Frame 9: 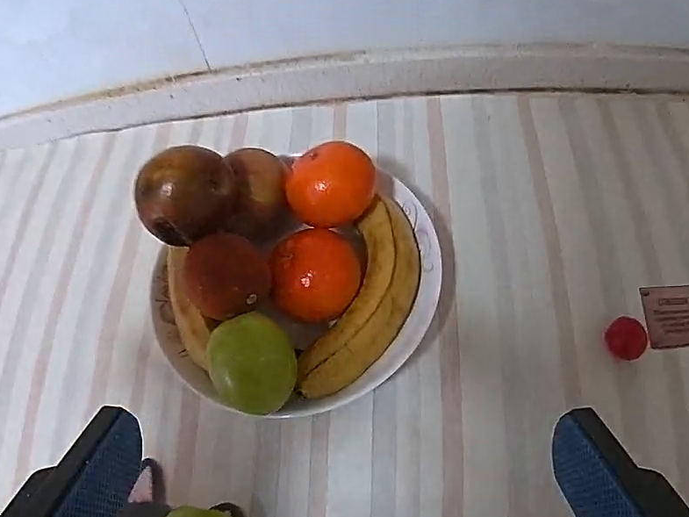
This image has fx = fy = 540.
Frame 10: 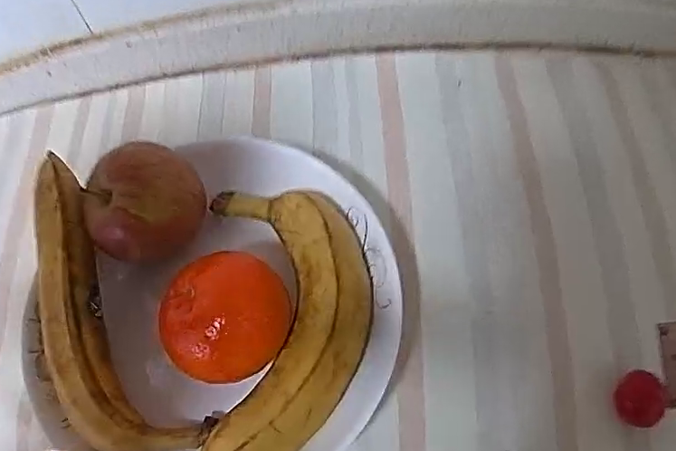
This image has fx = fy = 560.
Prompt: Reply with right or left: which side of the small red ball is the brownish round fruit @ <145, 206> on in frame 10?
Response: Left

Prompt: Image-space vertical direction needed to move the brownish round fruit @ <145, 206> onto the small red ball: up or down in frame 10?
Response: Down

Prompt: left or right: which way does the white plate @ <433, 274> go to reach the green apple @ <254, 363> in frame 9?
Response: Left

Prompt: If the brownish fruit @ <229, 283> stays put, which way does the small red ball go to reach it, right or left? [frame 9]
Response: Left

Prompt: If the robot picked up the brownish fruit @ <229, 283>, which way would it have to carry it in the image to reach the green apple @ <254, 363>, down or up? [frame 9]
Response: Down

